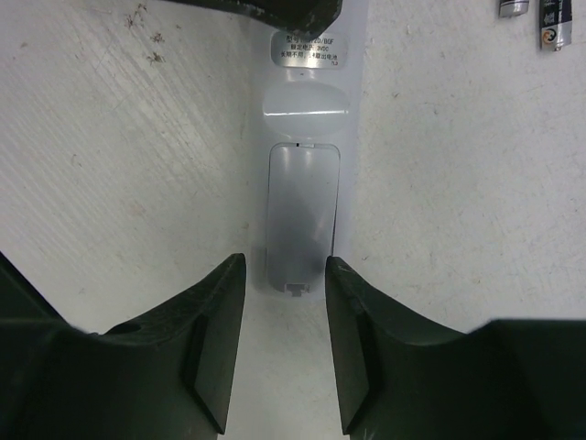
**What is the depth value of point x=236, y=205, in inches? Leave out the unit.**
6.6

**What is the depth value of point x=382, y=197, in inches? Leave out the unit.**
6.7

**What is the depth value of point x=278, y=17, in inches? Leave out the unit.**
3.5

